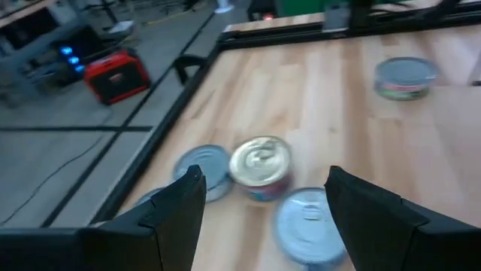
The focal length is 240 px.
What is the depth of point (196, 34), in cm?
331.8
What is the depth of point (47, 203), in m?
1.66
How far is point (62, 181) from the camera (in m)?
1.79
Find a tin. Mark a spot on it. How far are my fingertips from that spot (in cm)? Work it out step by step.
Where the fingertips would meet: pixel (265, 180), depth ~ 11.0 cm
Tin: pixel (259, 165), depth ~ 32.4 cm
Ahead = object depth - fingertip depth = 32.4 - 11.0 = 21.4 cm
Right of the fingertips ~ 1.2 cm
Down from the fingertips ~ 1.7 cm
Distance = sqrt(ahead**2 + right**2 + down**2) = sqrt(21.4**2 + 1.2**2 + 1.7**2) = 21.5 cm
